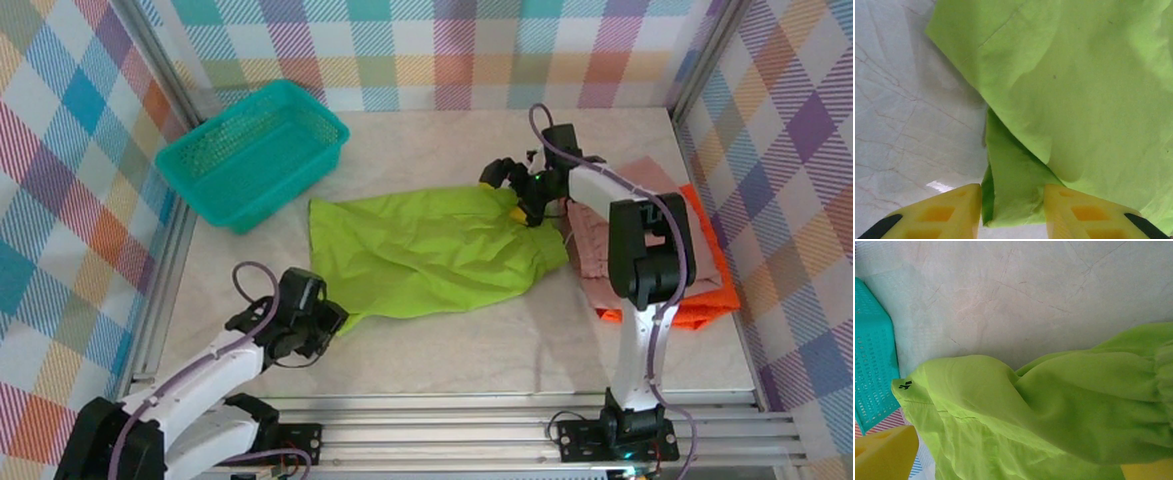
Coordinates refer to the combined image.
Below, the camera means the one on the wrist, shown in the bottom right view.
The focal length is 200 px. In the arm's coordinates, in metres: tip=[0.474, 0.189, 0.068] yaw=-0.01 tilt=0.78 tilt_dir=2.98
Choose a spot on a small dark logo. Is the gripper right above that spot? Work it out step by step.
Small dark logo: pixel (905, 386)
Where the gripper would land: (1032, 421)
Error right in the image ≈ -0.314 m
Error up in the image ≈ -0.099 m (measured parallel to the ground, though from here the point appears above the landing spot)
Image right, in the arm's axes = (cos(yaw), sin(yaw)) = (cos(-0.01), sin(-0.01)) = (1.000, -0.010)
Image up, in the arm's axes = (-sin(yaw), cos(yaw)) = (0.010, 1.000)
Move = error right × image right + error up × image up = -0.314 × (1.000, -0.010) + (-0.099) × (0.010, 1.000) = (-0.315, -0.096) m
Target = tip + move = (0.474, 0.189) + (-0.315, -0.096) = (0.159, 0.093) m
Distance to move = √((-0.315)² + (-0.096)²) = 0.329 m
Lined up (within 0.02 m)? 0.329 ≥ 0.02, so no
